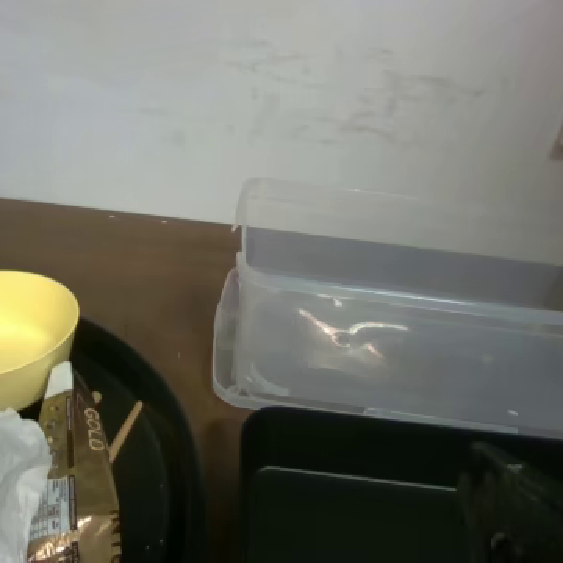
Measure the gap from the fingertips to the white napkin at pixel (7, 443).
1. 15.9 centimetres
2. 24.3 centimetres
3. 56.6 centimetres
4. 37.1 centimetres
1. 15.9 centimetres
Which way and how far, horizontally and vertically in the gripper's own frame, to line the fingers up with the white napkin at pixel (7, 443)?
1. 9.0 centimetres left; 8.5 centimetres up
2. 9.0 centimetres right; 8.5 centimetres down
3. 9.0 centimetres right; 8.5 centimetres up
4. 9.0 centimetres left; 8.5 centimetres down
4. 9.0 centimetres left; 8.5 centimetres down
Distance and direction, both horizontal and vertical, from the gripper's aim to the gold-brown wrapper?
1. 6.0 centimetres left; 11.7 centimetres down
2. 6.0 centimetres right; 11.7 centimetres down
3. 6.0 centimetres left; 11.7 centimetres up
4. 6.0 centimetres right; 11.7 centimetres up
1. 6.0 centimetres left; 11.7 centimetres down
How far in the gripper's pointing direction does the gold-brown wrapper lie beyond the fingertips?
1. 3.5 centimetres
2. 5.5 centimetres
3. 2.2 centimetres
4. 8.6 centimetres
4. 8.6 centimetres
